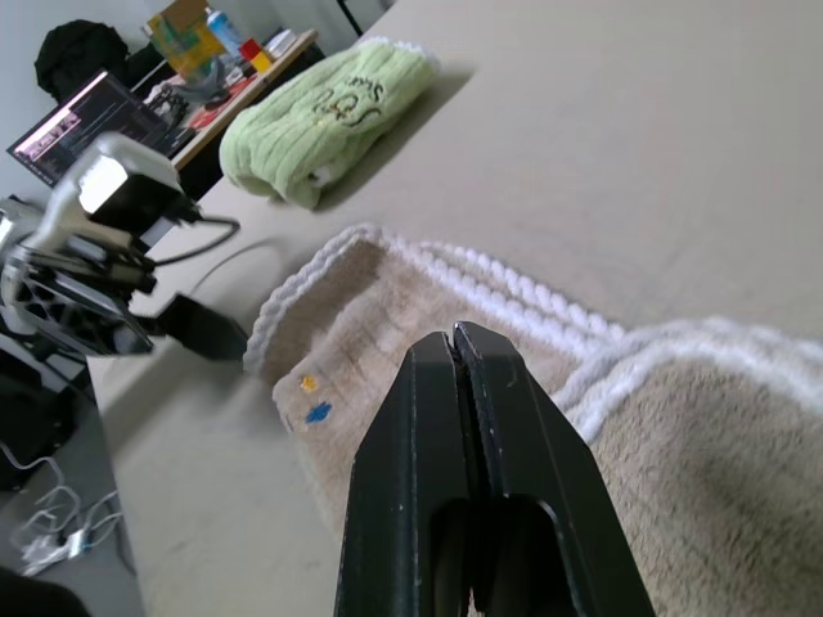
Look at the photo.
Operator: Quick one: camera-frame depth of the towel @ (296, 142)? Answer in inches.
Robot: 14.0 inches
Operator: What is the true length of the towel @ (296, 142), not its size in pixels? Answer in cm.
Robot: 16.4 centimeters
